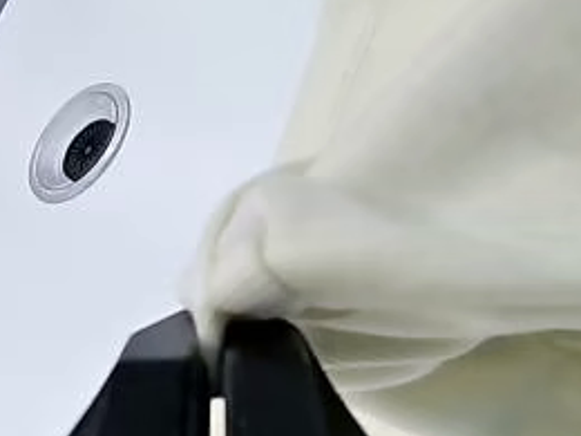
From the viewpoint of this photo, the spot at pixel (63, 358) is 24.1 centimeters away.
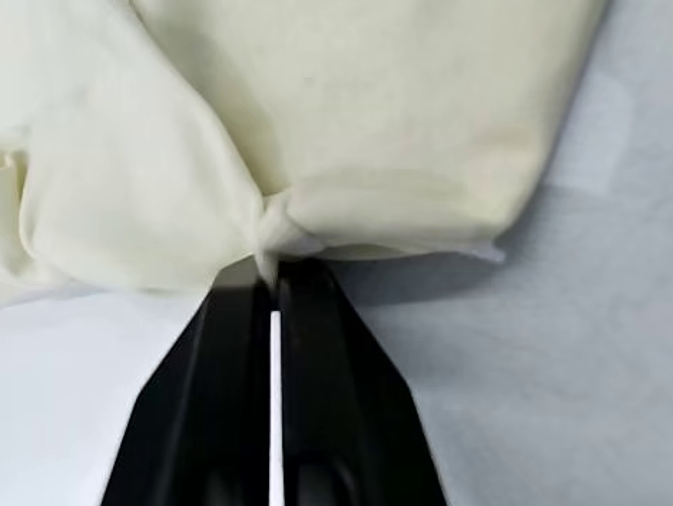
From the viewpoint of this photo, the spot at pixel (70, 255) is 13.1 centimeters away.
